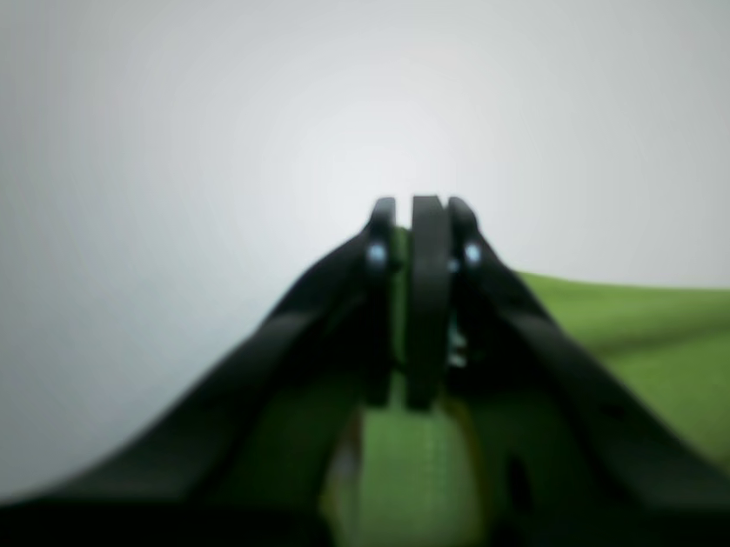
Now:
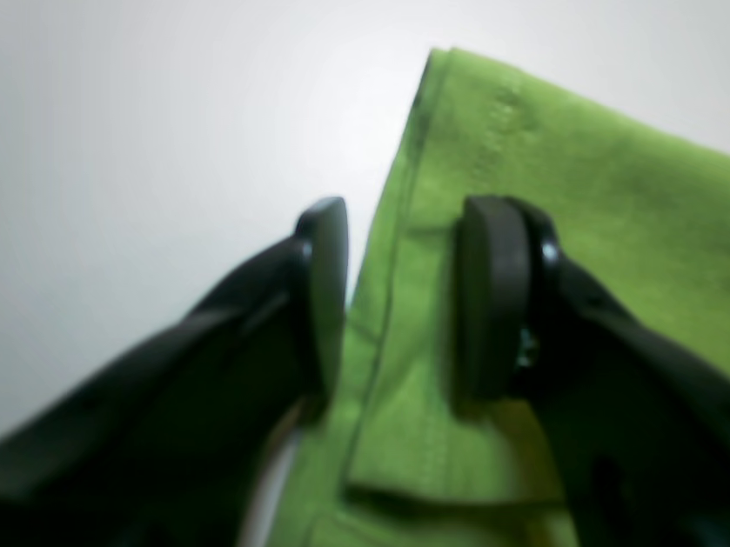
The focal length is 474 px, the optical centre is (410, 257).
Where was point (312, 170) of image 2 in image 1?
out of view
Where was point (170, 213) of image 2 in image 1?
out of view
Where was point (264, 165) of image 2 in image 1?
out of view
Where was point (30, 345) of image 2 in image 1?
out of view
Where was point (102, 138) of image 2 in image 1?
out of view
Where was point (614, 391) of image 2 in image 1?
on the gripper
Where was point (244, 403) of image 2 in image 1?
on the gripper
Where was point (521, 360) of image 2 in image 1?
on the gripper
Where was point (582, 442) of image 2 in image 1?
on the gripper
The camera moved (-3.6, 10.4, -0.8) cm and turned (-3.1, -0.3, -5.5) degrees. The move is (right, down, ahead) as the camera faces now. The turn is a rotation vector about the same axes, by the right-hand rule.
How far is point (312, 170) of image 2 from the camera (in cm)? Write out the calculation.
Match in image 1: out of view, so can't triangulate
Depth by eye ≈ 12.5 cm
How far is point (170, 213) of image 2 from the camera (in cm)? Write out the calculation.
Match in image 1: out of view, so can't triangulate
Depth by eye ≈ 12.0 cm
